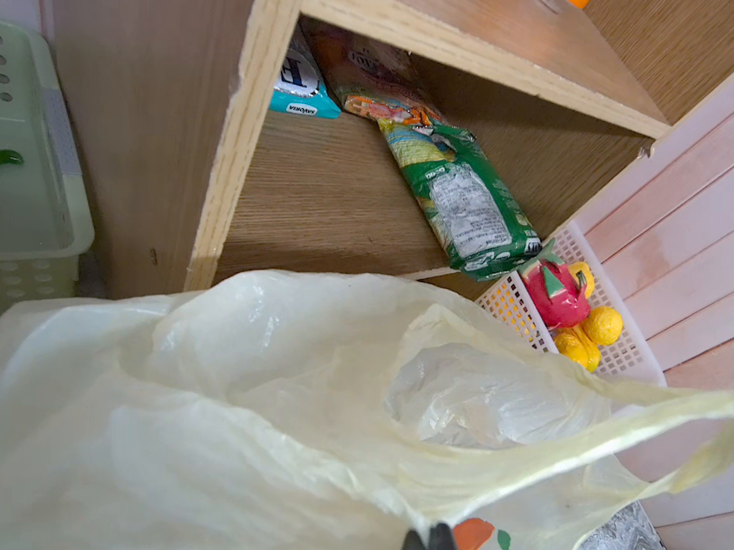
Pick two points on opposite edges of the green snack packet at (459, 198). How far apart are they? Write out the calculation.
Actual span ≈ 13.2 cm
Endpoints: (415, 129), (507, 271)
Span in pixels = sqrt((507 - 415)^2 + (271 - 129)^2) = 169 px
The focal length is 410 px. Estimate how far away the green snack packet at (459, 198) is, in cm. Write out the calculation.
Depth = focal length * actual span / span in pixels = 410 * 13.2 / 169 = 32.0 cm
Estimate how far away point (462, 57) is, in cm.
14.3
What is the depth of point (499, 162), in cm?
41.2
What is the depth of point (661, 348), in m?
0.633
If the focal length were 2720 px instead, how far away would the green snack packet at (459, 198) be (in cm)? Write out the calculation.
Depth = focal length * actual span / span in pixels = 2720 * 13.2 / 169 = 212.4 cm
